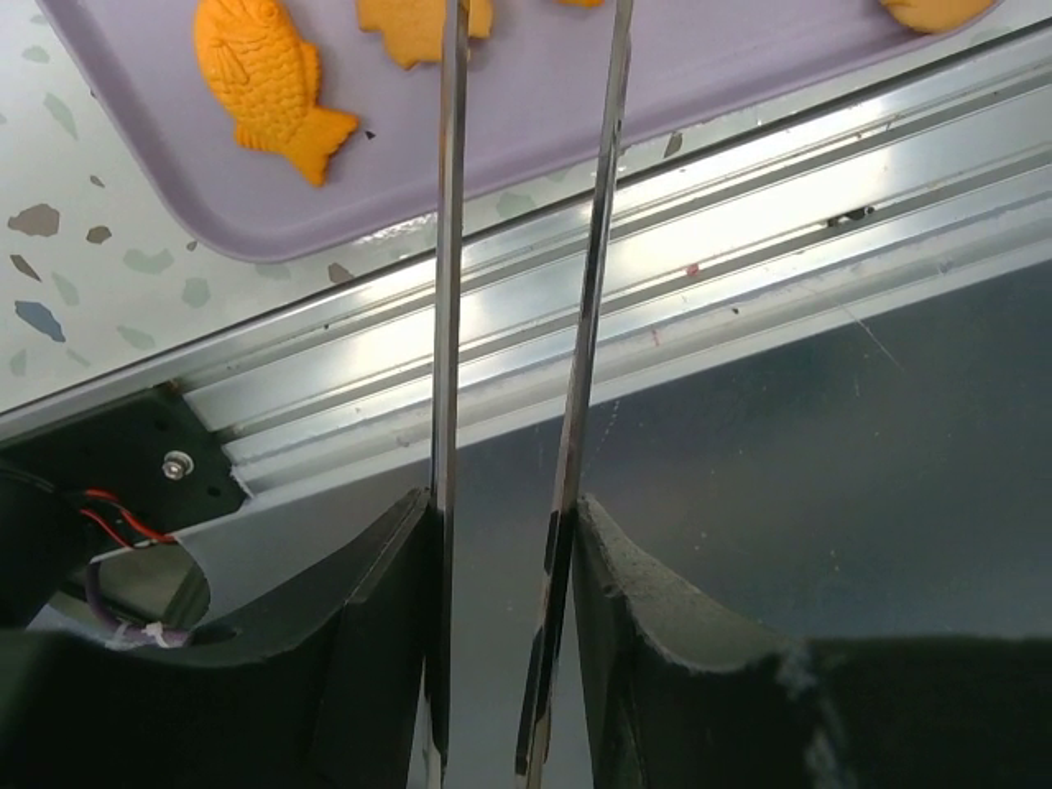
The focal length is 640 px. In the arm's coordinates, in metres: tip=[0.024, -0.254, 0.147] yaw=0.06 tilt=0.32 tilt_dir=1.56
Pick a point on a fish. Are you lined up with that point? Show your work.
Fish: at (272, 84)
Where the gripper would land: (505, 295)
Error right in the picture ≈ -0.074 m
Error up in the picture ≈ 0.080 m
Picture right, in the arm's axes = (cos(yaw), sin(yaw)) = (cos(0.06), sin(0.06)) = (0.998, 0.060)
Picture up, in the arm's axes = (-sin(yaw), cos(yaw)) = (-0.060, 0.998)
Move = error right · picture right + error up · picture up = -0.074 · (0.998, 0.060) + 0.080 · (-0.060, 0.998) = (-0.079, 0.075) m
Target = tip + move = (0.024, -0.254) + (-0.079, 0.075) = (-0.055, -0.179) m
Length of the move = √((-0.079)² + 0.075²) = 0.109 m
Lined up (within 0.02 m)? 0.109 ≥ 0.02, so no
